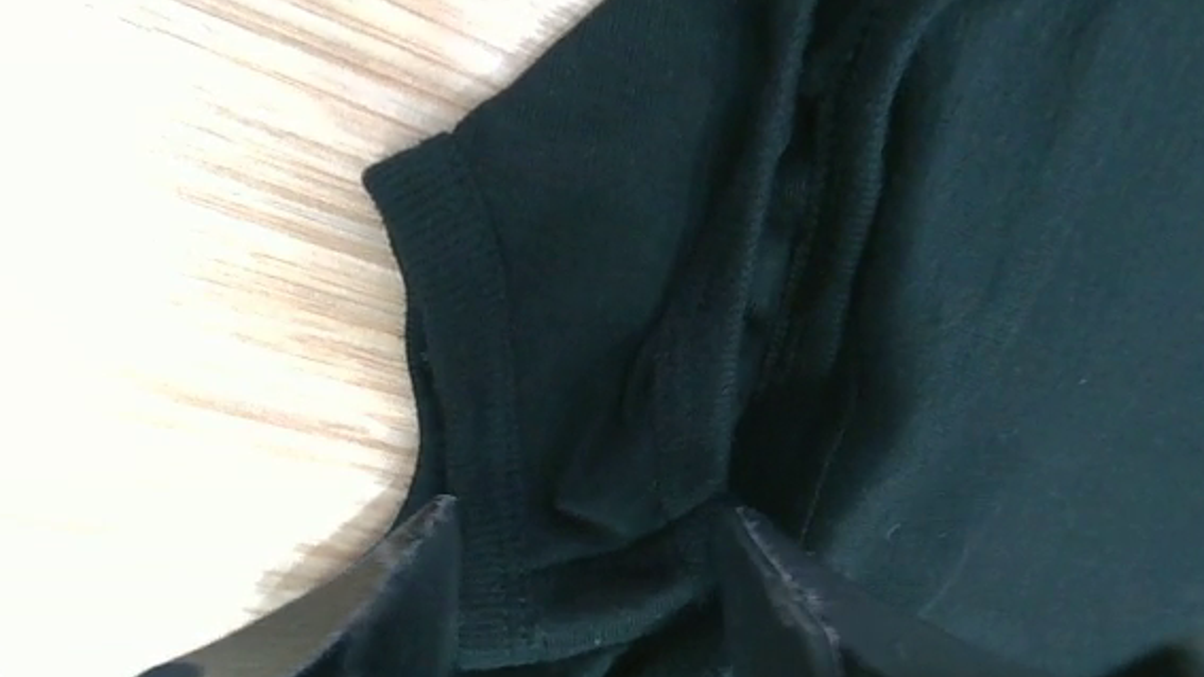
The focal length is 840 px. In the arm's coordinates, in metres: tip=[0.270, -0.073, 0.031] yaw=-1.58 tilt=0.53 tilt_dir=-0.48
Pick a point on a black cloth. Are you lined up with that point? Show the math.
Black cloth: at (878, 232)
Where the gripper would land: (594, 518)
Offset right in the picture ≈ 0.050 m
Offset up in the picture ≈ 0.049 m
Picture right, in the arm's axes = (cos(yaw), sin(yaw)) = (cos(-1.58), sin(-1.58)) = (-0.009, -1.000)
Picture up, in the arm's axes = (-sin(yaw), cos(yaw)) = (1.000, -0.009)
Move = offset right * picture right + offset up * picture up = 0.050 * (-0.009, -1.000) + 0.049 * (1.000, -0.009) = (0.049, -0.050) m
Goal = tip + move = (0.270, -0.073) + (0.049, -0.050) = (0.319, -0.123) m
Length of the move = sqrt(0.049^2 + (-0.050)^2) = 0.070 m
Lined up (within 0.02 m)? 0.070 >= 0.02, so no
